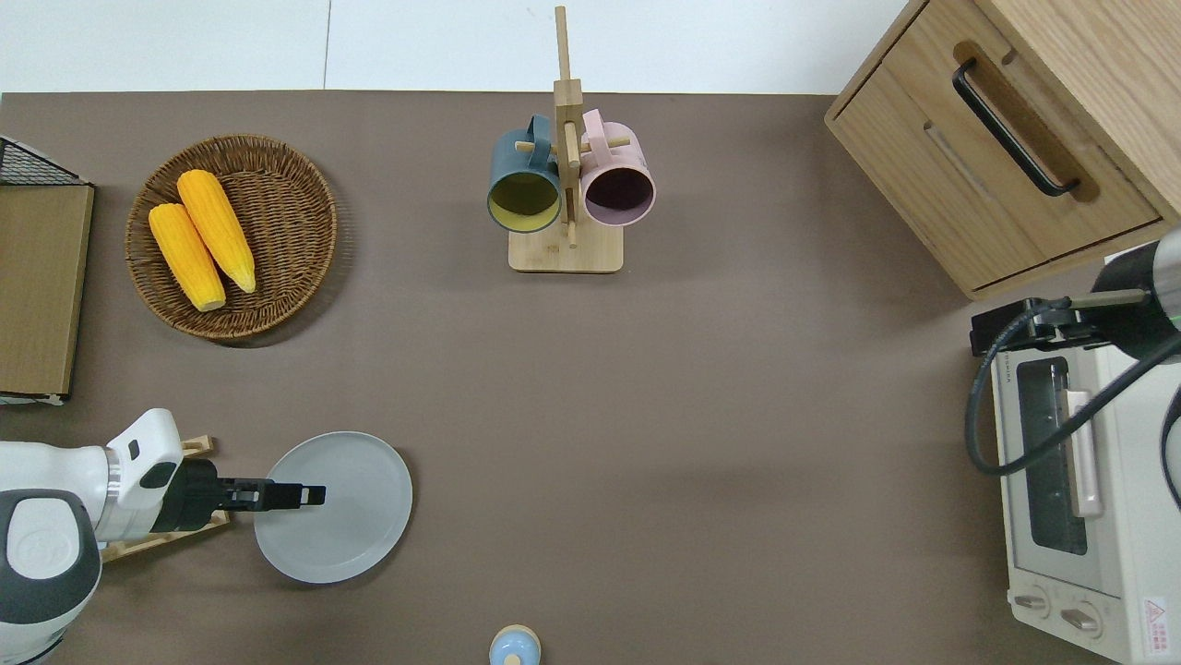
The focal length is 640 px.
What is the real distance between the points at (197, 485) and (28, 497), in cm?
14.2
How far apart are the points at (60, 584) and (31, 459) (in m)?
0.120
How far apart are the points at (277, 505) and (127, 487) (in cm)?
13.9
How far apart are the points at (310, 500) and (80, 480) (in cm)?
22.4
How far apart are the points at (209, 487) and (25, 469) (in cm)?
15.0
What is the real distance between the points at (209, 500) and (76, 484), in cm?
11.6
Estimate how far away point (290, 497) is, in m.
0.704
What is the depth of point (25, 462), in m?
0.534
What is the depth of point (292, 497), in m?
0.703
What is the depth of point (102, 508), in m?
0.566
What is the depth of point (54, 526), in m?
0.504
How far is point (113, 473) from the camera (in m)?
0.579
